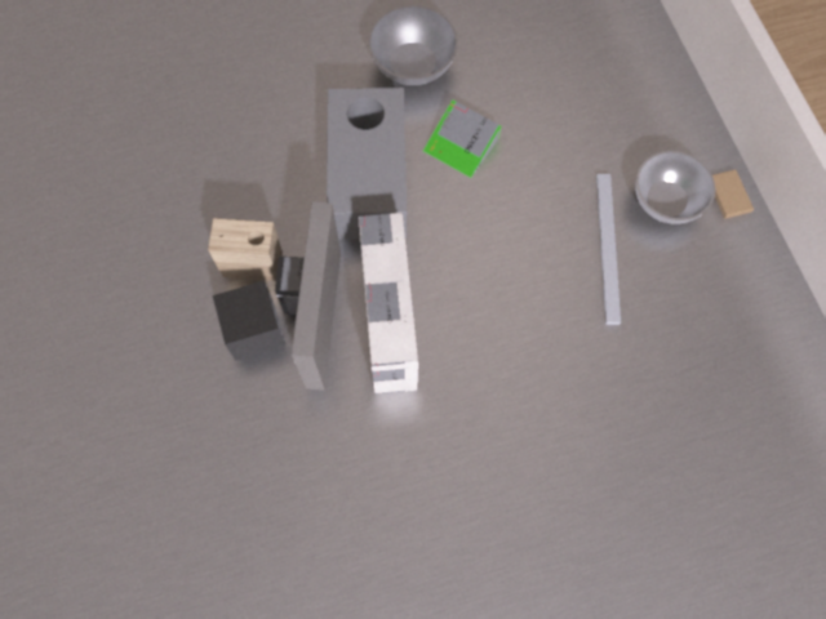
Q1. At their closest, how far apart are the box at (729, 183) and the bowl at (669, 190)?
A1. 0.8 in.

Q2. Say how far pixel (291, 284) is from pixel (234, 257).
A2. 3.0 in.

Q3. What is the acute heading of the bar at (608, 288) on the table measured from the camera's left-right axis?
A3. 89 deg.

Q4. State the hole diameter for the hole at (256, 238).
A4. 0.7 in.

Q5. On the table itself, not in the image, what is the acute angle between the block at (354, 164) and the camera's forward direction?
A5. 3 deg.

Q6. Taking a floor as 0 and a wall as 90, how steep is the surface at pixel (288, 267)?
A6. 0 deg.

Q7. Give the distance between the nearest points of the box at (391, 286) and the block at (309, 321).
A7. 1.1 in.

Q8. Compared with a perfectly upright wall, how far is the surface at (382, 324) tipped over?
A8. 90 deg.

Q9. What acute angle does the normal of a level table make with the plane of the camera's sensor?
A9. 70 deg.

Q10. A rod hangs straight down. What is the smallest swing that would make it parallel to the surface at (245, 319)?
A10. 90 deg.

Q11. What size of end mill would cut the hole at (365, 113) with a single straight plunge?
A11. 1.8 in.

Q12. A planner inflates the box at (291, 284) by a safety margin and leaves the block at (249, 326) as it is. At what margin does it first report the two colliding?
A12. 0.3 in.

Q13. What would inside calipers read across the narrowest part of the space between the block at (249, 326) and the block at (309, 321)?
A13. 1.1 in.

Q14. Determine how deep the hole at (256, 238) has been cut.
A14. 1.0 in.

